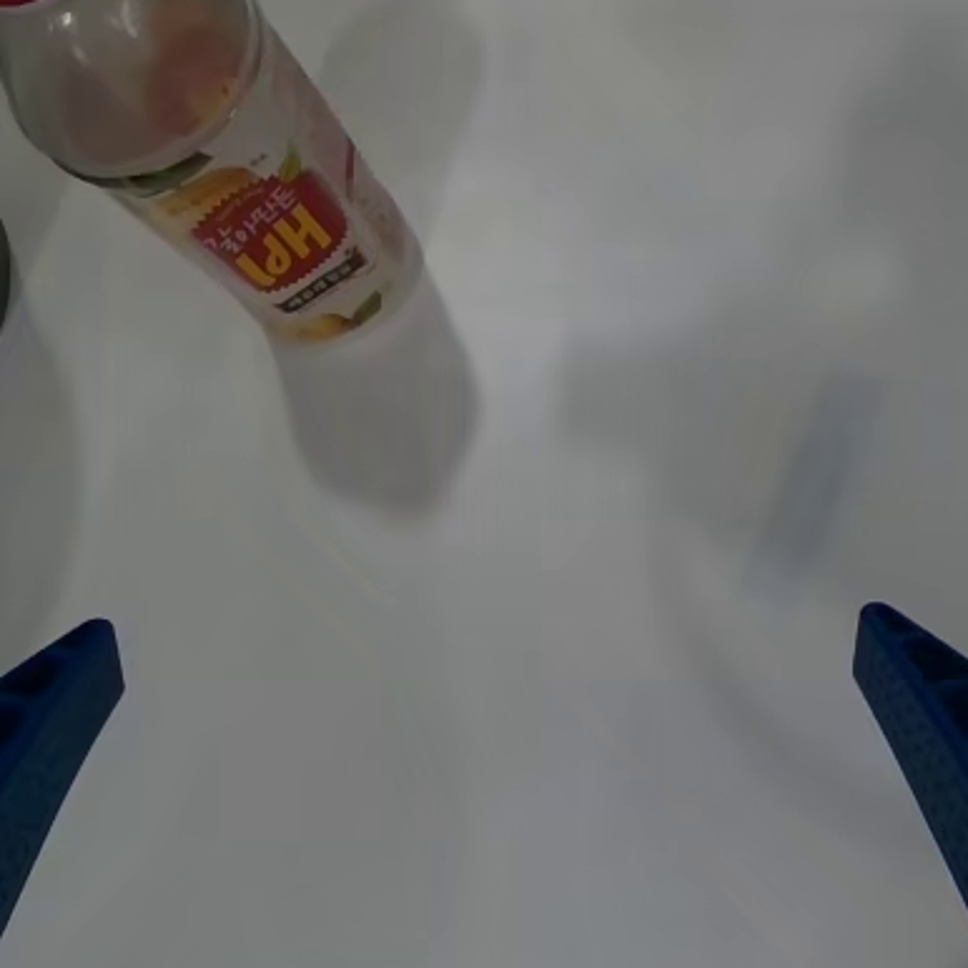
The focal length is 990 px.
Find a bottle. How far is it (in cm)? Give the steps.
Pixel: (161, 76)
Edges: (44, 150), (253, 4)
Size in the image = √((253 − 44)² + (150 − 4)²) = 255 px
Real size ≈ 6.3 cm
Depth = focal length × real size ÷ size in the image = 990 × 6.3 ÷ 255 = 24.5 cm
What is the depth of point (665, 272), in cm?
35.4
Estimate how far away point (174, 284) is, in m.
0.398
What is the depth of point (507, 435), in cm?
34.9
